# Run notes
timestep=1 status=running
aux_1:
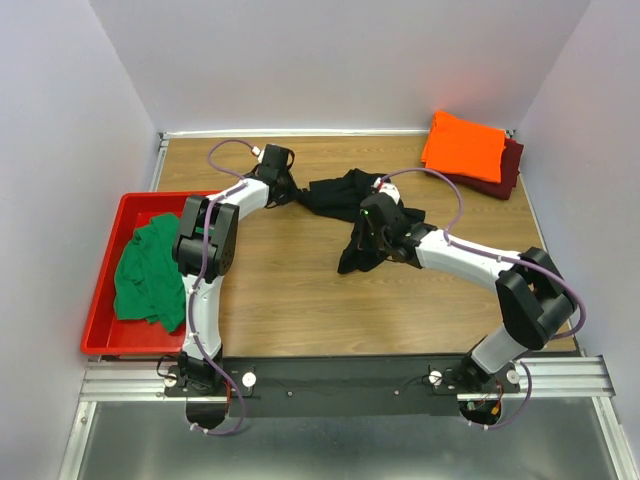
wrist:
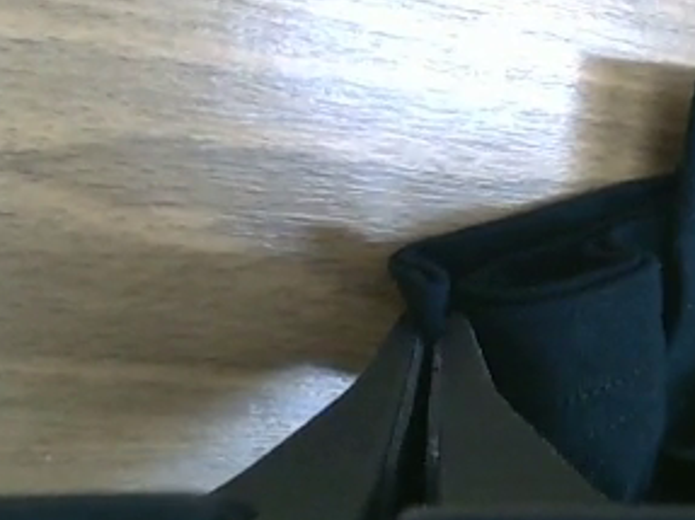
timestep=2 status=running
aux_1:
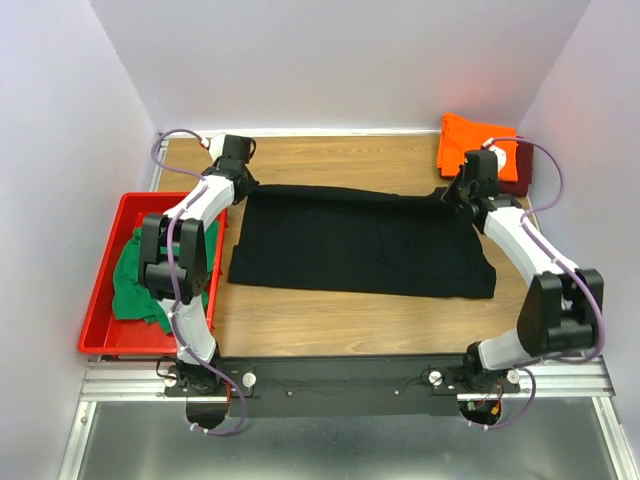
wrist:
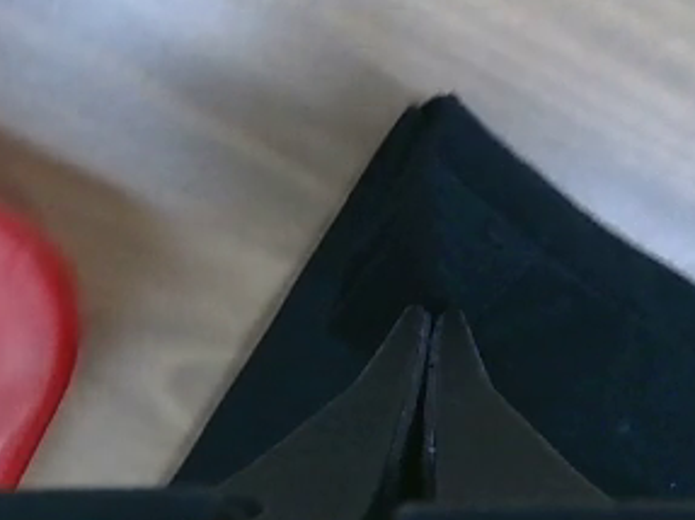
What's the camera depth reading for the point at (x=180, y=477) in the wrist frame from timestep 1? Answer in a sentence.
The depth of the point at (x=180, y=477) in the wrist frame from timestep 1 is 15.4 centimeters.

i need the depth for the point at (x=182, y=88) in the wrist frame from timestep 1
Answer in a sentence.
The z-distance from the camera to the point at (x=182, y=88) in the wrist frame from timestep 1 is 13.6 centimeters.

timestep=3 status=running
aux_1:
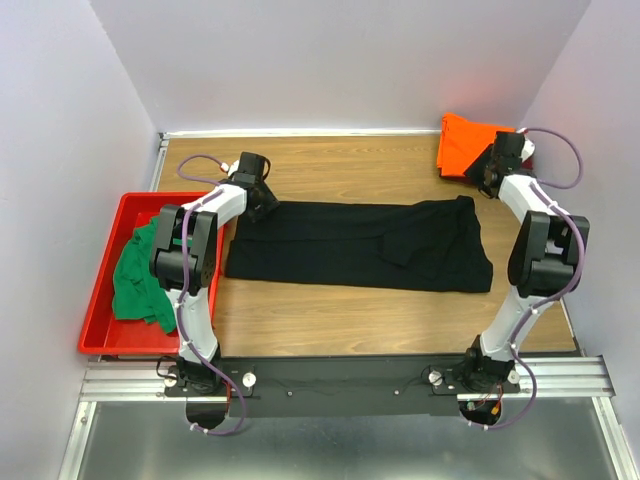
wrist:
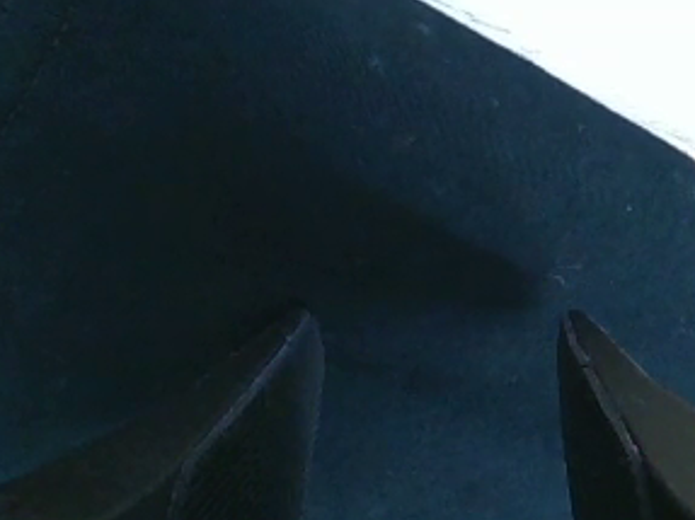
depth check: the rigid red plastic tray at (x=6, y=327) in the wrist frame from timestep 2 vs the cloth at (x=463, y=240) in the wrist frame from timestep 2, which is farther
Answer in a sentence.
As for the rigid red plastic tray at (x=6, y=327) in the wrist frame from timestep 2 and the cloth at (x=463, y=240) in the wrist frame from timestep 2, the farther away is the cloth.

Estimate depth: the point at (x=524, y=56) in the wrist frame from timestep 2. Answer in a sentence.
Seen from the camera, the point at (x=524, y=56) in the wrist frame from timestep 2 lies at a depth of 21.7 centimeters.

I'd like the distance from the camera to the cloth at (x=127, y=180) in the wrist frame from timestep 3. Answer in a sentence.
Relative to the camera, the cloth at (x=127, y=180) in the wrist frame from timestep 3 sits at a depth of 13.8 centimeters.

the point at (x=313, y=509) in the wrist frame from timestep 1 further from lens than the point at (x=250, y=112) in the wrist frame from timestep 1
nope

